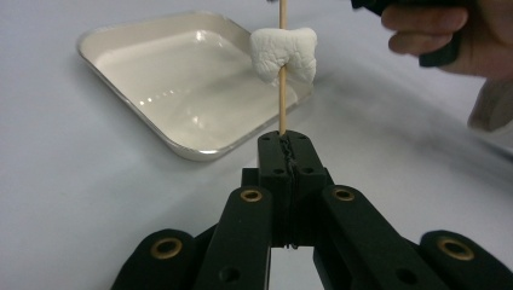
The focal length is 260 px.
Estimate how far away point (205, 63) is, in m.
0.246
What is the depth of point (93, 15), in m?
0.252
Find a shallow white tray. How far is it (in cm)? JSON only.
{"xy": [172, 61], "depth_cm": 23.5}
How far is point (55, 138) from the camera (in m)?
0.159
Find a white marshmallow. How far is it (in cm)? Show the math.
Pixel: (282, 46)
Edge pixels: (251, 55), (313, 55)
Size in the image = 313 - 251 = 62 px
Real size ≈ 2.8 cm
Distance = focal length * real size / size in the image = 260 * 2.8 / 62 = 11.7 cm
